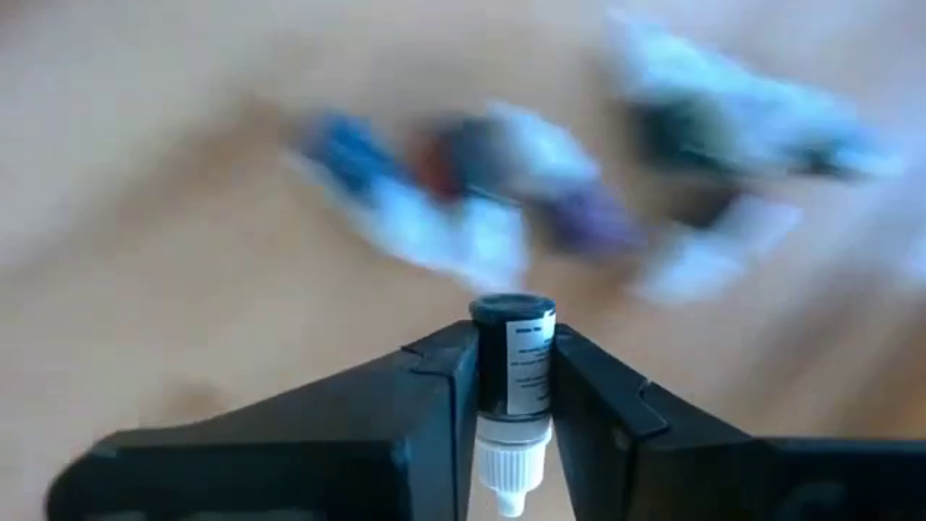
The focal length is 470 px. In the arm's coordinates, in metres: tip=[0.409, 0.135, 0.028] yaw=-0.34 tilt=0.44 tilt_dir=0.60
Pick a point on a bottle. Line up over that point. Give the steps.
Bottle: pixel (512, 317)
Where the gripper would land: (477, 320)
Error right in the image: about -0.009 m (measured in the arm's xy plane; from this camera angle, the point appears right of the landing spot)
Error up in the image: about 0.007 m
Image right, in the arm's axes = (cos(yaw), sin(yaw)) = (cos(-0.34), sin(-0.34)) = (0.943, -0.333)
Image up, in the arm's axes = (-sin(yaw), cos(yaw)) = (0.333, 0.943)
Move = error right * image right + error up * image up = -0.009 * (0.943, -0.333) + 0.007 * (0.333, 0.943) = (-0.006, 0.010) m
Goal = tip + move = (0.409, 0.135) + (-0.006, 0.010) = (0.403, 0.145) m
Distance to move = sqrt((-0.006)^2 + 0.010^2) = 0.012 m
Lined up before moving (within 0.02 m)? 0.012 < 0.02, so yes
